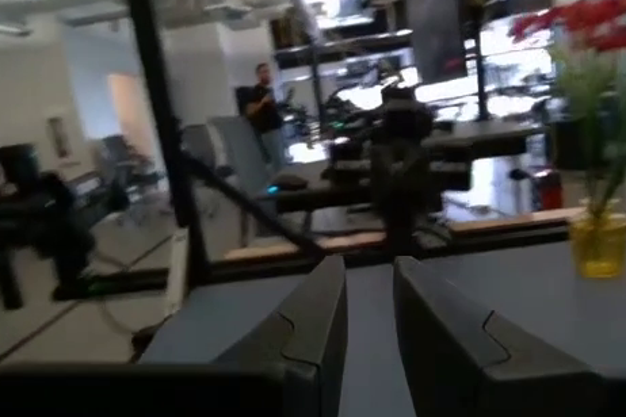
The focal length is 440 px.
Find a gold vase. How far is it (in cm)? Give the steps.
Pixel: (599, 232)
Opposite edges: (599, 215), (599, 278)
Apparent size = 278 - 215 = 63 px
Real size ~ 8.4 cm
Distance = focal length * real size / apparent size = 440 * 8.4 / 63 = 58.7 cm
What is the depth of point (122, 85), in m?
5.095
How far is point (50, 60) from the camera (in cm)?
464.3
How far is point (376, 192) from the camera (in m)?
0.751
